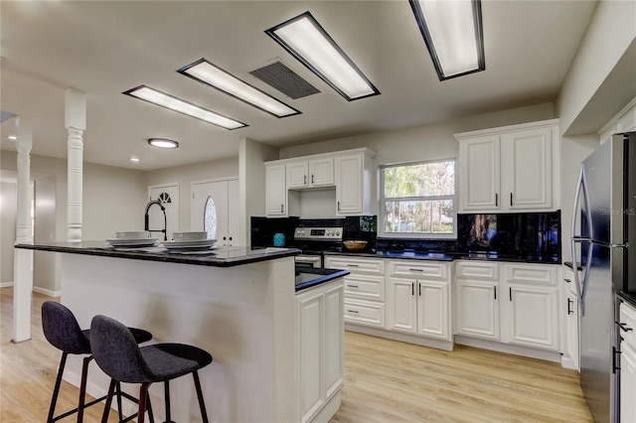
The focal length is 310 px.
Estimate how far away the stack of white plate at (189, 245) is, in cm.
159.6
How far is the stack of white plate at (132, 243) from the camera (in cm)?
197.6
